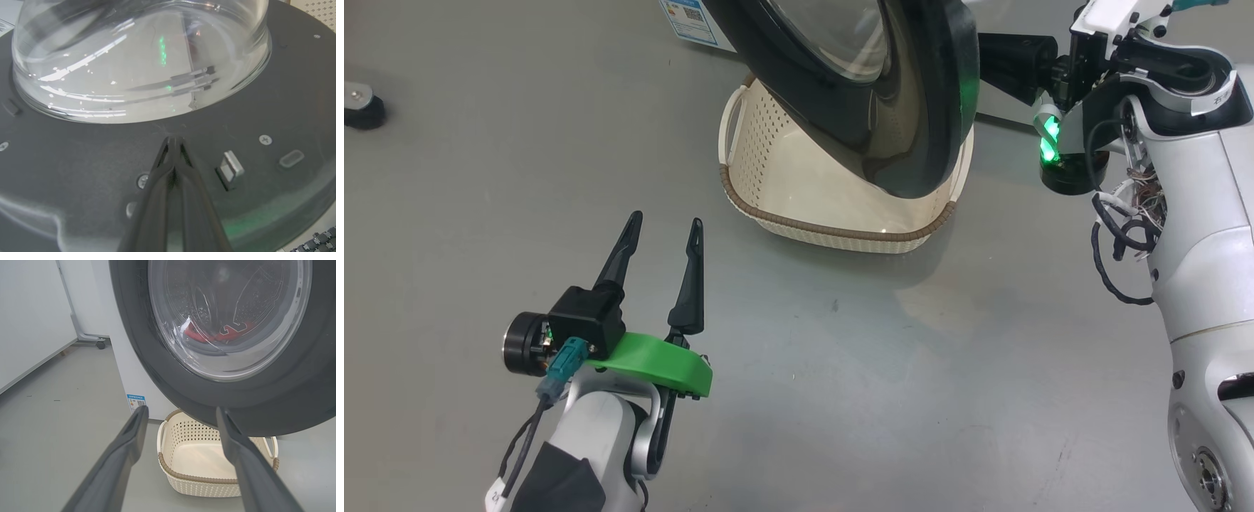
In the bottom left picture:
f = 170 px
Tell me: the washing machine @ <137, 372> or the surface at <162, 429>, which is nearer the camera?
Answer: Of the washing machine @ <137, 372> and the surface at <162, 429>, the shallower in depth is the surface at <162, 429>.
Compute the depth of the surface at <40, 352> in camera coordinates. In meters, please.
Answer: The camera sees the surface at <40, 352> at a depth of 0.99m.
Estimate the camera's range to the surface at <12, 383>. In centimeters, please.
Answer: The distance between the lens and the surface at <12, 383> is 86cm.
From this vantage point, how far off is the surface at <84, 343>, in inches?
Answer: In this image, the depth of the surface at <84, 343> is roughly 54in.
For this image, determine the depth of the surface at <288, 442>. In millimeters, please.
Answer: The distance from the camera to the surface at <288, 442> is 557mm.
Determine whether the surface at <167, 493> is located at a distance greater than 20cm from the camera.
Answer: yes
